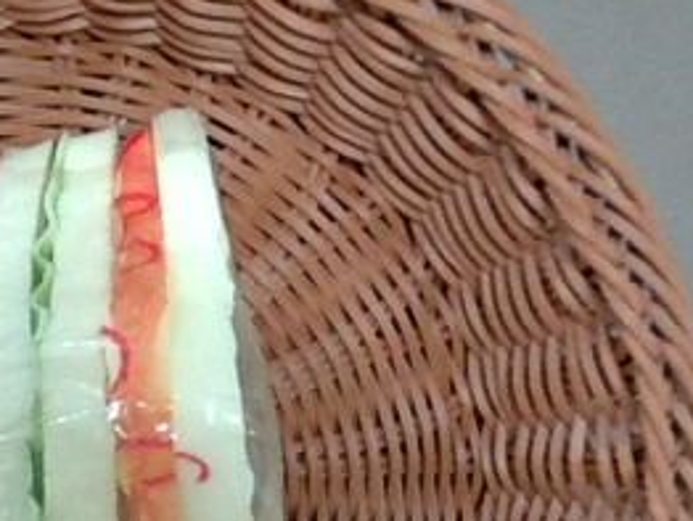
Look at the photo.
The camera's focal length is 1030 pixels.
farther of the point at (109, 482) and the point at (620, 85) ... The point at (620, 85)
camera range to the point at (599, 329) ... 0.221 m
the point at (403, 294) to the point at (620, 85) straight line ... 0.078 m
depth of the point at (403, 294) ... 0.252 m
proximity winner the point at (38, 154) vs the point at (456, 395) ... The point at (38, 154)
